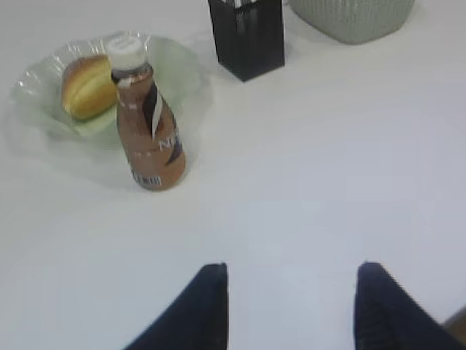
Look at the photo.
Is the coffee bottle at 147,128 at a distance of less than 9 in from the tips of the gripper fingers? Write 1 for yes and 0 for no.
Answer:
0
